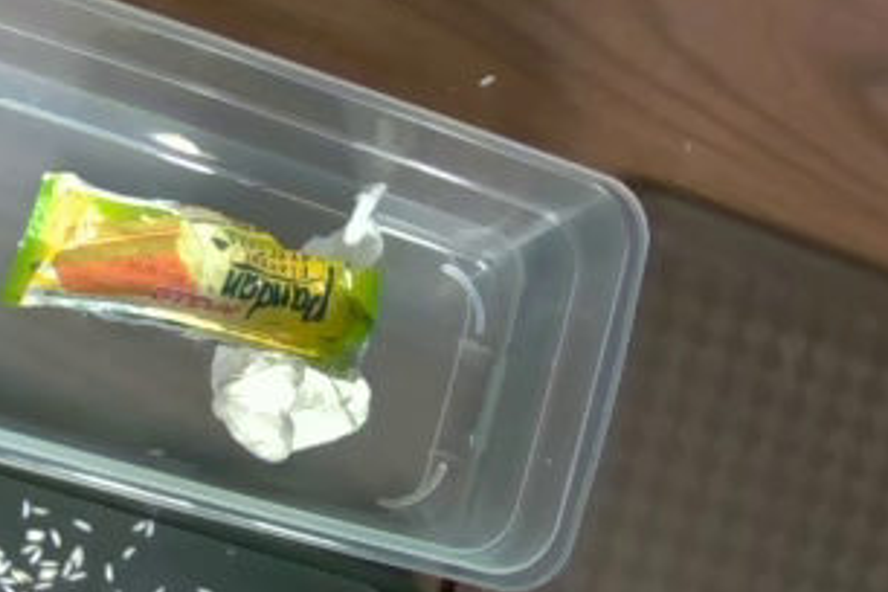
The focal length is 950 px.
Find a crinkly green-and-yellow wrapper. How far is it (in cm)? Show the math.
Position in the image: (126, 259)
Endpoints: (24, 235), (376, 310)
Size in pixels = √((376 - 24)² + (310 - 235)²) = 360 px
True size ≈ 13.2 cm
Distance = focal length · true size / size in pixels = 950 · 13.2 / 360 = 34.8 cm
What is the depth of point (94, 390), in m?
0.362
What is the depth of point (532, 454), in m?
0.305
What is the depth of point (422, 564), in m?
0.287
